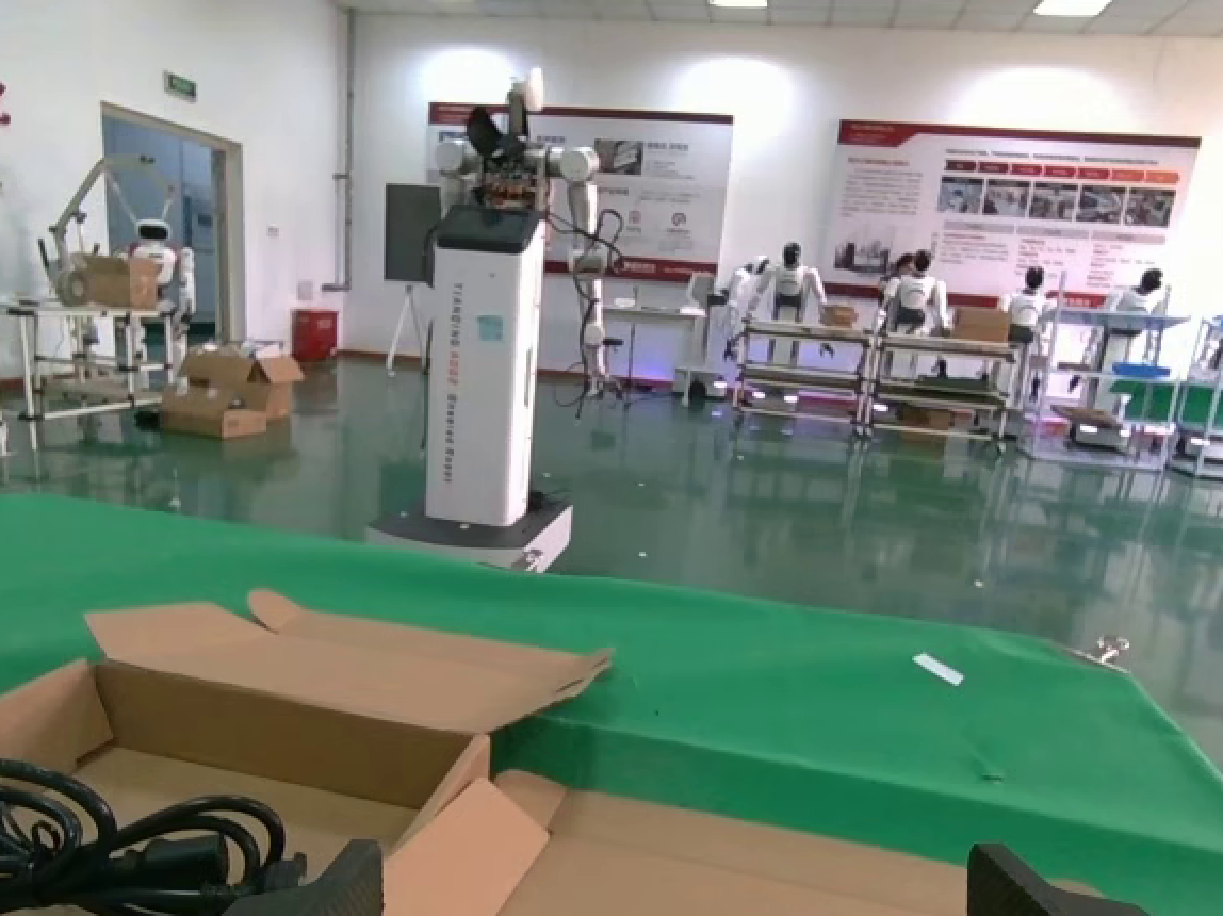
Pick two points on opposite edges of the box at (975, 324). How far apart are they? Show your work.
Actual span ≈ 34.8 cm
Edges: (956, 323), (1009, 327)
Span in the image = √((1009 − 956)² + (327 − 323)²) = 53 px
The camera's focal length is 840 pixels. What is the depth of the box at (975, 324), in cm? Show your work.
Distance = focal length × actual span ÷ span in the image = 840 × 34.8 ÷ 53 = 551.5 cm
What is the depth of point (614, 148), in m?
6.29
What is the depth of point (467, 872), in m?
0.36
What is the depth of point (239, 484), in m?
3.84
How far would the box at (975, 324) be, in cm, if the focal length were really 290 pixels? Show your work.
Distance = focal length × actual span ÷ span in the image = 290 × 34.8 ÷ 53 = 190.4 cm
